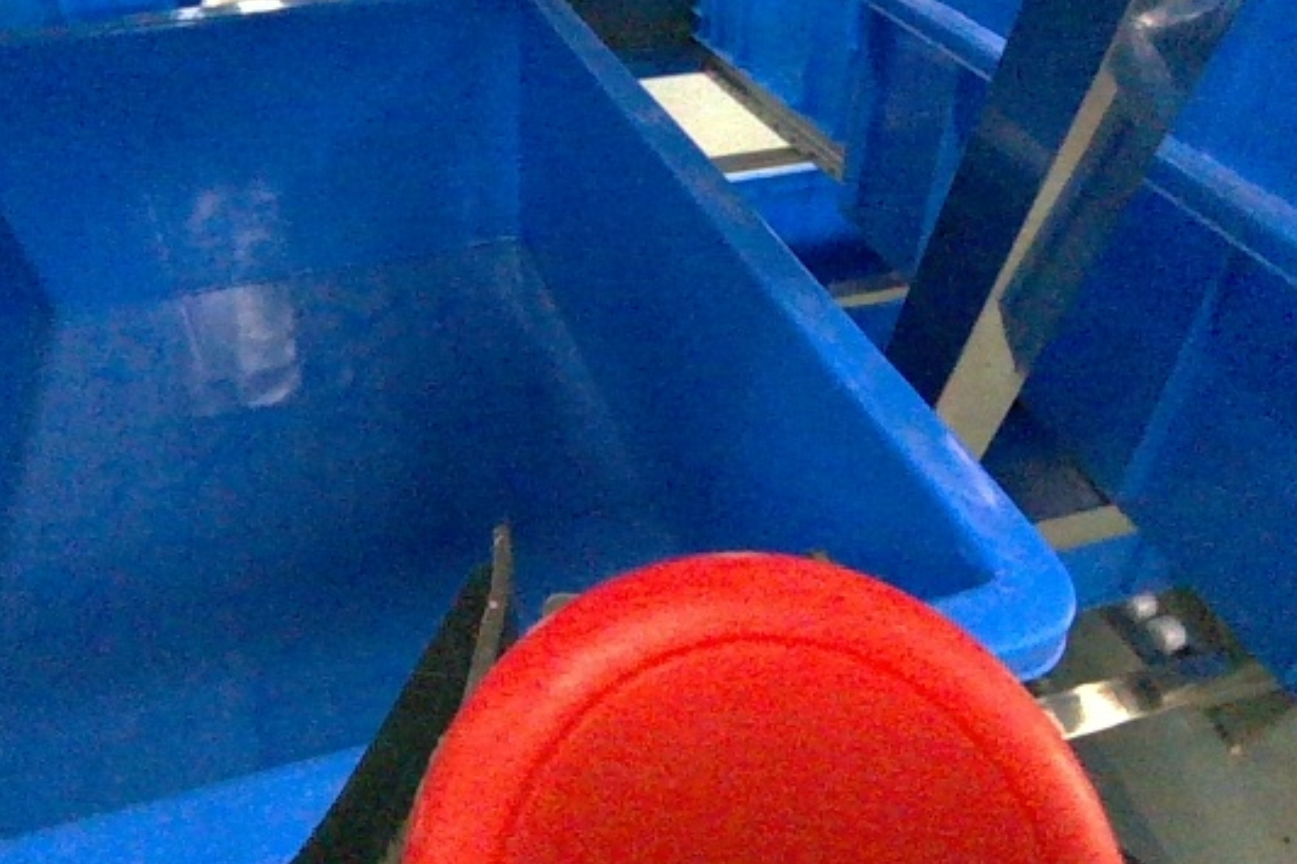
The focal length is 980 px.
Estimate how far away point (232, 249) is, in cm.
61.4
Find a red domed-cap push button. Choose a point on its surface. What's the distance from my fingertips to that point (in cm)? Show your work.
Where the fingertips would meet: at (650, 602), depth ≈ 10.0 cm
Red domed-cap push button: at (765, 755), depth ≈ 5.8 cm
Forward = object depth − fingertip depth = 5.8 − 10.0 = -4.2 cm
Right of the fingertips ≈ 0.3 cm
Down from the fingertips ≈ 0.0 cm
Total distance = √(forward² + right² + down²) = √((-4.2)² + 0.3² + 0.0²) = 4.2 cm
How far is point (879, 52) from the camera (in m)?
0.60
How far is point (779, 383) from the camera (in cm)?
31.8
